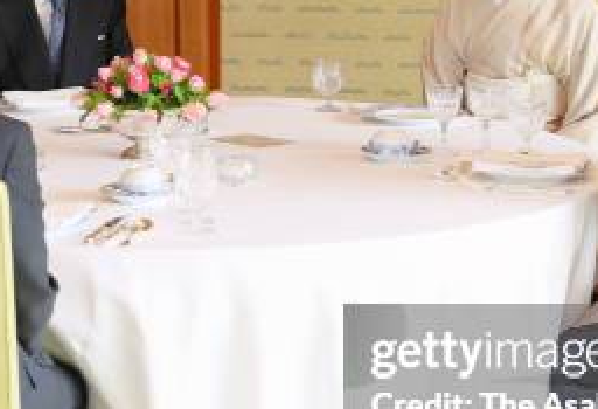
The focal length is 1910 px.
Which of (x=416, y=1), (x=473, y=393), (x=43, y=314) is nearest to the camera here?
(x=43, y=314)

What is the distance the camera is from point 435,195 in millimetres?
3616

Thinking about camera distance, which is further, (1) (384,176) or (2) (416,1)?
(2) (416,1)

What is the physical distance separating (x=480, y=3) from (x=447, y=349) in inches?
64.7

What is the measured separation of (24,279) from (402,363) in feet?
2.48

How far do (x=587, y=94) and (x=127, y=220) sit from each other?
1.72m

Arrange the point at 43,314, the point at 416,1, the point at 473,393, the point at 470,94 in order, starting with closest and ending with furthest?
1. the point at 43,314
2. the point at 473,393
3. the point at 470,94
4. the point at 416,1

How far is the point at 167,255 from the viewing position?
3.15 m

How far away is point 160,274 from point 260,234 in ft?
0.71

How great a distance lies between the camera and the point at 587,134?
4.67 metres

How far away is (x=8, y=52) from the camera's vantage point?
5.19 metres

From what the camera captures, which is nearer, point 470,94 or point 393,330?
point 393,330

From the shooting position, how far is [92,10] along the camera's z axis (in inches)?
208

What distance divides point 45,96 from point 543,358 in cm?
170

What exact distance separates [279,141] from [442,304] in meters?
1.04

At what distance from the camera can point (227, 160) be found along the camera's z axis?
3918 mm

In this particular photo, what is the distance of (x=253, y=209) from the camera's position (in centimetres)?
348

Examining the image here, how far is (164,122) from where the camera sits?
13.4 feet

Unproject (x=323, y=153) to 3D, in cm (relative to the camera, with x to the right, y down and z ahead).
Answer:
(5, -11, 412)

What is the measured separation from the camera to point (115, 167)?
396 centimetres

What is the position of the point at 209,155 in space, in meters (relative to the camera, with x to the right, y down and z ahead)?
(-0.16, -0.09, 3.48)

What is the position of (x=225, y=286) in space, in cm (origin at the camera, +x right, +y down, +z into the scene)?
(-12, 13, 314)

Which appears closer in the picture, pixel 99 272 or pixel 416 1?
pixel 99 272
